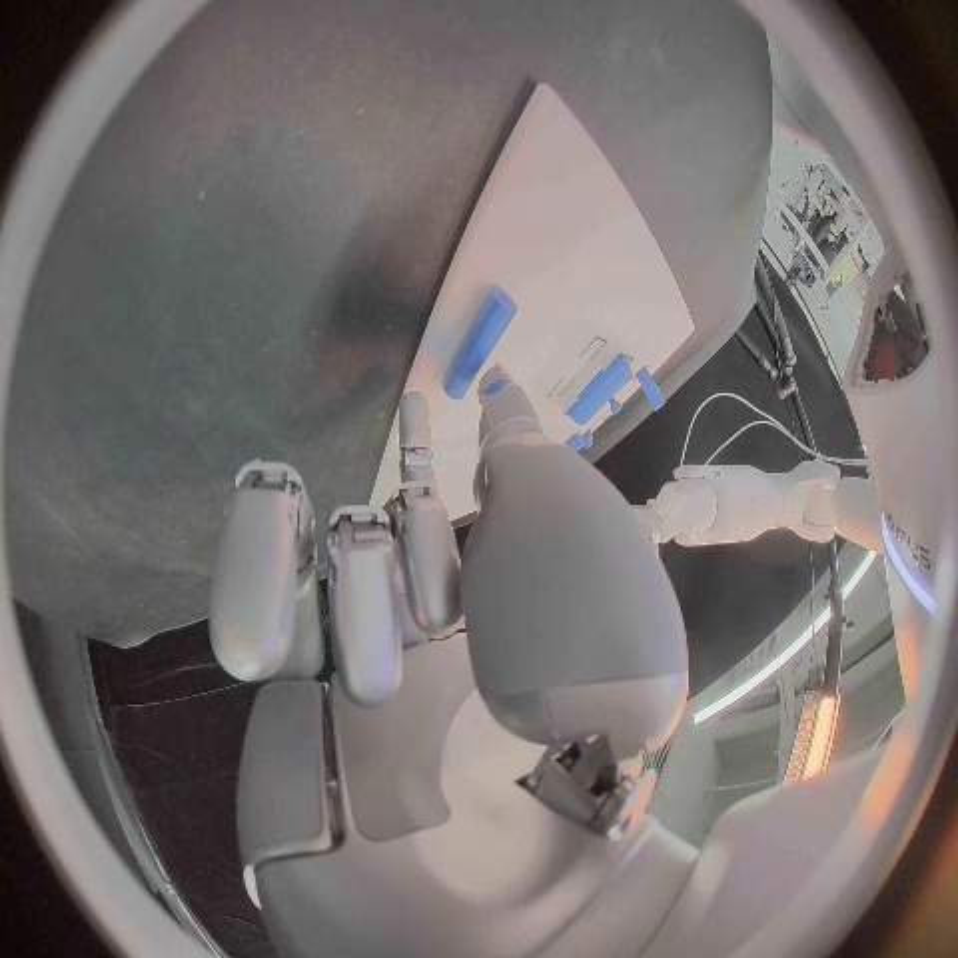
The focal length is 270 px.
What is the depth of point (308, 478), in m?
0.154
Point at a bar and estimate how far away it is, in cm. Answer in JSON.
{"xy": [479, 340], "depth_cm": 12.2}
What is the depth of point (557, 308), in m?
0.142
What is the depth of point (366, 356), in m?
0.111
